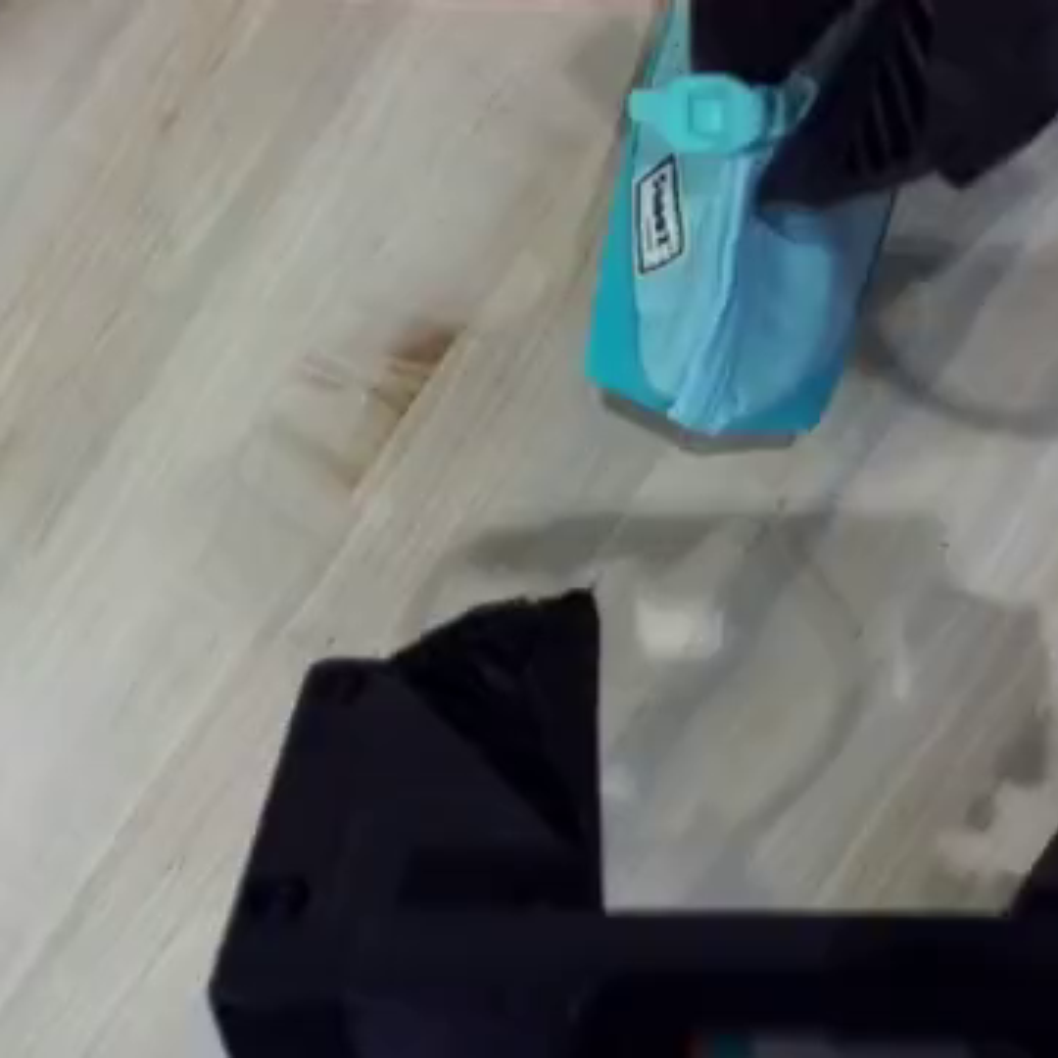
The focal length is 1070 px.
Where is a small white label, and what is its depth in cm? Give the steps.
Position in the image: (656, 189)
Edges: (654, 167), (664, 266)
Size in the image = √((664 - 654)² + (266 - 167)²) = 100 px
Physical size ≈ 2.8 cm
Distance from the camera = focal length · physical size / size in the image = 1070 · 2.8 / 100 = 30.0 cm
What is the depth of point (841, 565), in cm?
39.9
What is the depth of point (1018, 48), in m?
0.191
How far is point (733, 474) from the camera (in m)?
0.404
